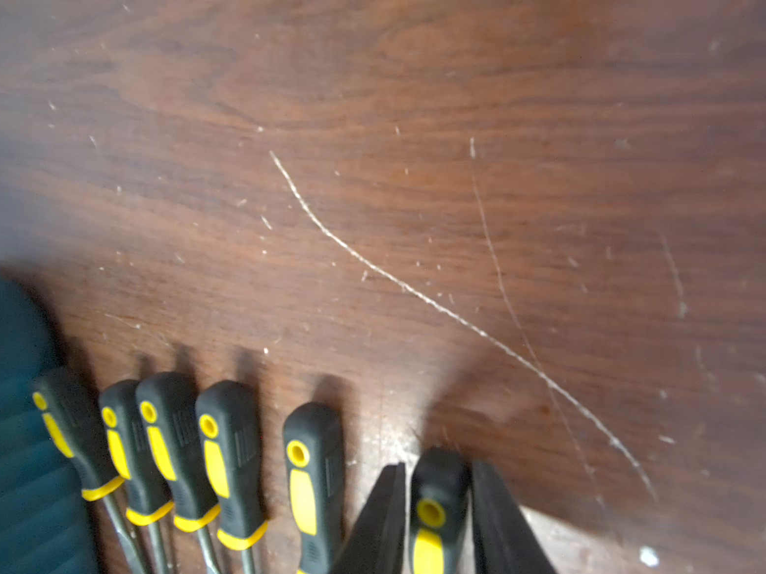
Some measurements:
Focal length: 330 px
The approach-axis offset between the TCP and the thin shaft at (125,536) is 37 millimeters.
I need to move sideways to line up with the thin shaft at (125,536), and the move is 157 millimeters to the left.
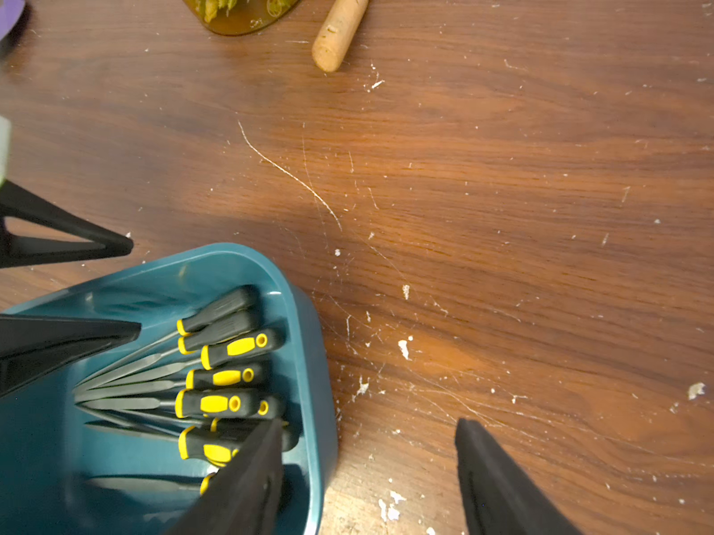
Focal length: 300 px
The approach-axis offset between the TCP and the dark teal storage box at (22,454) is 78 millimeters.
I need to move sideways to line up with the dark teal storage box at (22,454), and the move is 251 millimeters to the left.
